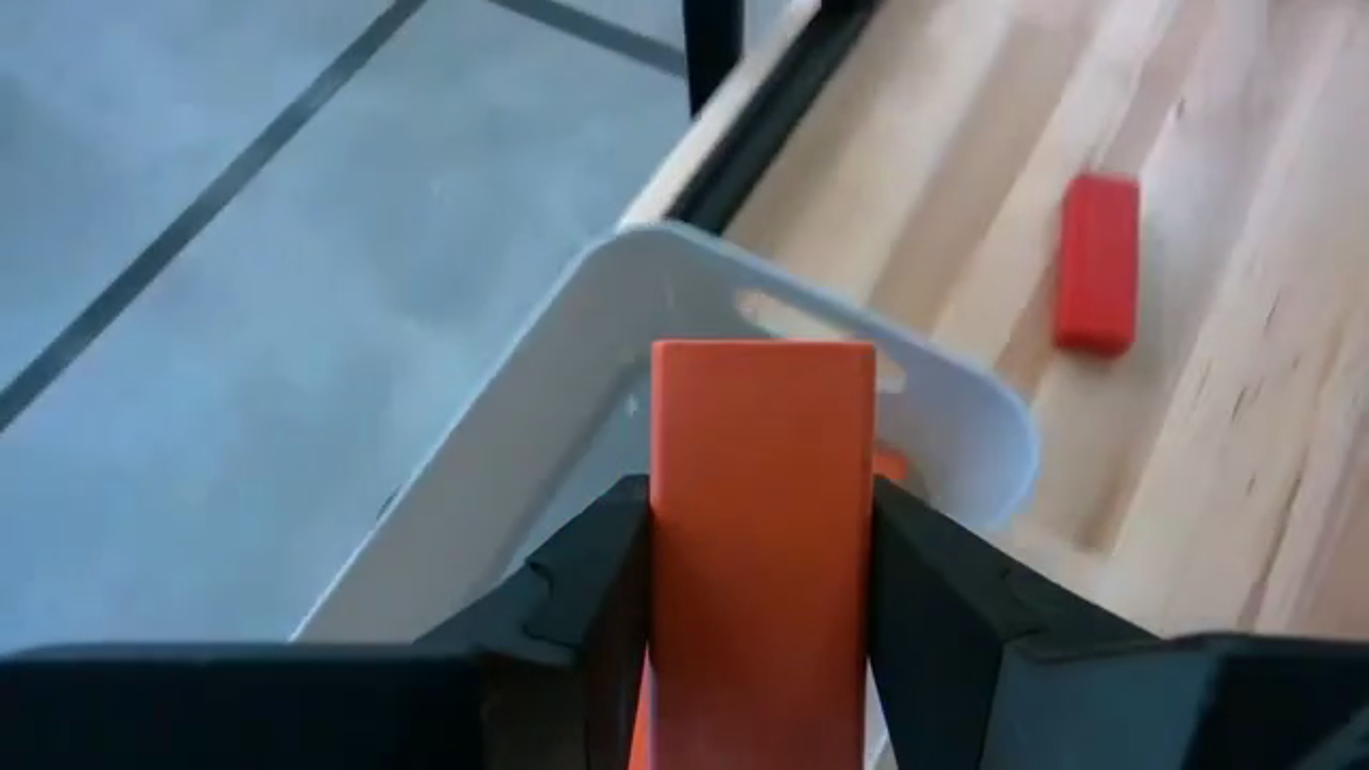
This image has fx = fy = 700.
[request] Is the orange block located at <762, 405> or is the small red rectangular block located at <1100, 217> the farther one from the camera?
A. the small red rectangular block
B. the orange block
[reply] A
